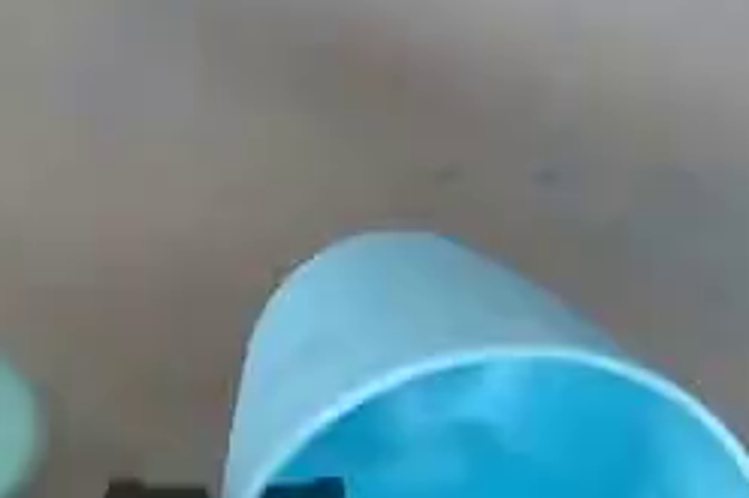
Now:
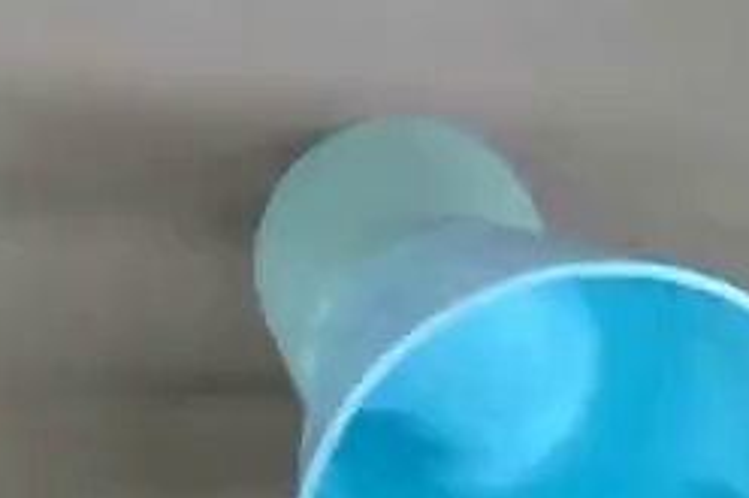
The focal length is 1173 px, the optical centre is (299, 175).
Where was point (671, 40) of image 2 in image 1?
[152, 345]
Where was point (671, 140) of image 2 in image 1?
[139, 408]
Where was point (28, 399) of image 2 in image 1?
out of view
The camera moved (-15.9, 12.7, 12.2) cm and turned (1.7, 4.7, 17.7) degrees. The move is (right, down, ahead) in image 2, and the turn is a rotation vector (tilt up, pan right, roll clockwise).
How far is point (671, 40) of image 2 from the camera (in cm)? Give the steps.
In image 1: (152, 345)
Lens distortion: small
Without the rotation = (152, 345) rotated by (-1.7, -4.7, -17.7) degrees = (119, 435)
Parallax in x = 119 - 671 = -552 px
Pixels from centre = 119 - 299 = -180 px
Depth = (focal length × move right - pixels from centre × move ahead) / parallax = (1173 × (-15.9) - (-180) × 12.2) / (-552) = (-18650.7 - (-2196)) / (-552) = -16454.7 / (-552) = 29.8 cm
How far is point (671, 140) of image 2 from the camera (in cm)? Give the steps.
In image 1: (139, 408)
Lens distortion: small
Without the rotation = (139, 408) rotated by (-1.7, -4.7, -17.7) degrees = (126, 500)
Parallax in x = 126 - 671 = -545 px
Pixels from centre = 126 - 299 = -173 px
Depth = (focal length × move right - pixels from centre × move ahead) / parallax = (1173 × (-15.9) - (-173) × 12.2) / (-545) = (-18650.7 - (-2110.6)) / (-545) = -16540.1 / (-545) = 30.3 cm
